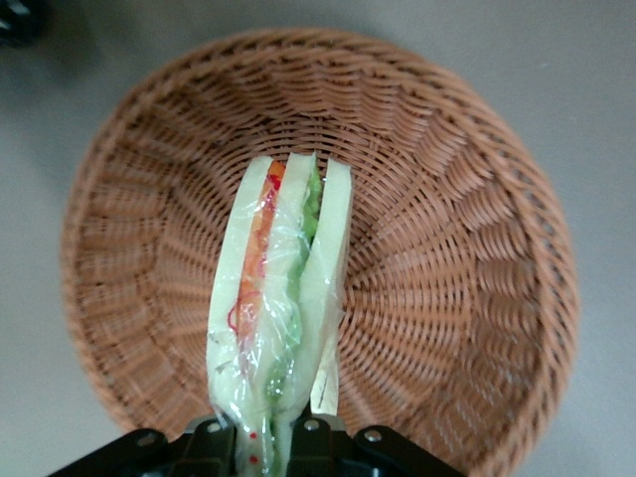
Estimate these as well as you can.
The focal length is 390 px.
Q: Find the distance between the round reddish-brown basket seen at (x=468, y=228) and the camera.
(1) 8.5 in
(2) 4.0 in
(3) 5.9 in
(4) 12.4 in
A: 1
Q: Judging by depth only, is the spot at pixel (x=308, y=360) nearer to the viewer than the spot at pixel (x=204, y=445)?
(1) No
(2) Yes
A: 1
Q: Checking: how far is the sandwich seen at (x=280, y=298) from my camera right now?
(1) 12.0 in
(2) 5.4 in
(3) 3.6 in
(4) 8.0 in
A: 2
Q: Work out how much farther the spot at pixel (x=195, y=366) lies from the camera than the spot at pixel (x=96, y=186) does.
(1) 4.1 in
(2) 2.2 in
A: 2
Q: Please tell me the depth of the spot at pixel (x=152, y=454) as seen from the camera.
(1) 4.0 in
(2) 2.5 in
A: 1
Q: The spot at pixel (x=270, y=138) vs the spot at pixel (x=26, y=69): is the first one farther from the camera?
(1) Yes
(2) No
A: 2
